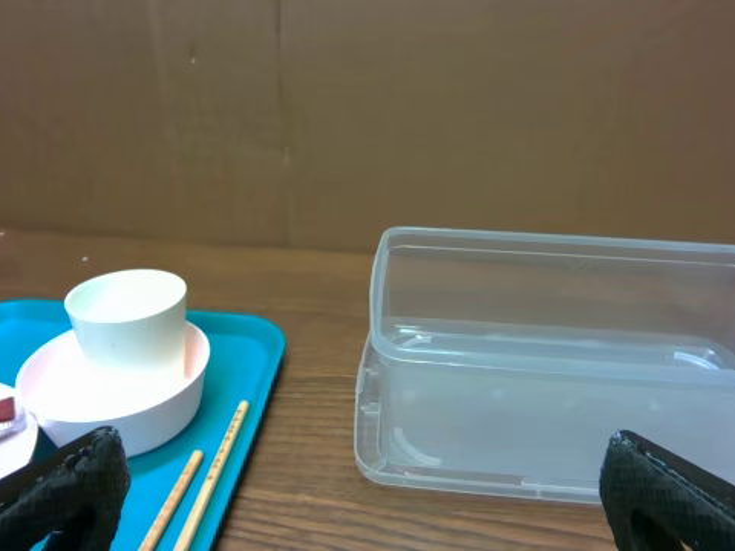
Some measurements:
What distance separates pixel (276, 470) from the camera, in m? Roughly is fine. 0.32
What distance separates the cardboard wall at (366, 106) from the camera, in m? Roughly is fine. 0.56
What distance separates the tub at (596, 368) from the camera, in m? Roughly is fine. 0.26
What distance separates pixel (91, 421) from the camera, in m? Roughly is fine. 0.28
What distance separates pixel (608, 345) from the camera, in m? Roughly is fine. 0.45
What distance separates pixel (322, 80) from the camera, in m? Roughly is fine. 0.55
